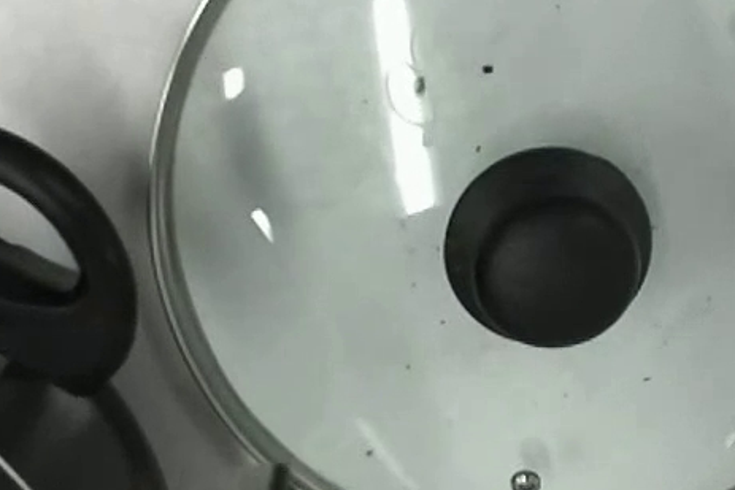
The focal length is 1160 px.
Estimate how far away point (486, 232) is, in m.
0.343
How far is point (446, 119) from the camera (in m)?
0.363
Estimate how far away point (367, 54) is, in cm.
35.7
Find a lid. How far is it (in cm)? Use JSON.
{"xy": [562, 126], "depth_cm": 36.2}
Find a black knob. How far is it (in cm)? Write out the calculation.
Position in the image: (548, 229)
Opposite edges: (452, 214), (644, 277)
Size in pixels = sqrt((644 - 452)**2 + (277 - 214)**2) = 202 px
True size ~ 6.2 cm
Depth = focal length * true size / size in pixels = 1160 * 6.2 / 202 = 35.6 cm
